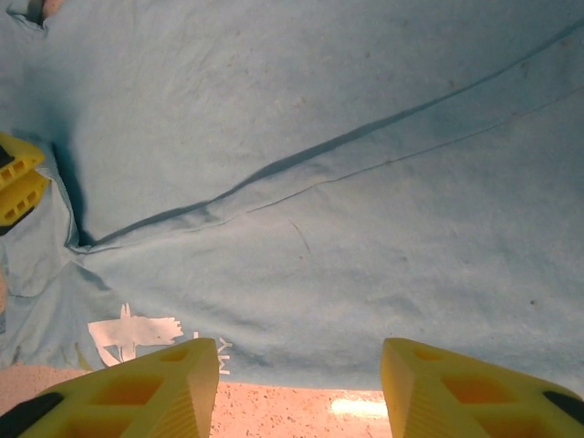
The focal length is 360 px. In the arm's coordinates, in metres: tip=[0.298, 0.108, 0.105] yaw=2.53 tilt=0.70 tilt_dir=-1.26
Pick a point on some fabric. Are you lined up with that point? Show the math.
Fabric: at (303, 182)
Spot straight below the gripper: (408, 283)
Error right in the picture ≈ -0.059 m
Error up in the picture ≈ 0.051 m
Picture right, in the arm's axes = (cos(yaw), sin(yaw)) = (cos(2.53), sin(2.53)) = (-0.819, 0.574)
Picture up, in the arm's axes = (-sin(yaw), cos(yaw)) = (-0.574, -0.819)
Move = error right · picture right + error up · picture up = -0.059 · (-0.819, 0.574) + 0.051 · (-0.574, -0.819) = (0.019, -0.076) m
New position = tip + move = (0.298, 0.108) + (0.019, -0.076) = (0.317, 0.032) m
Length of the move = √(0.019² + (-0.076)²) = 0.078 m
Lined up (within 0.02 m)? 0.078 ≥ 0.02, so no
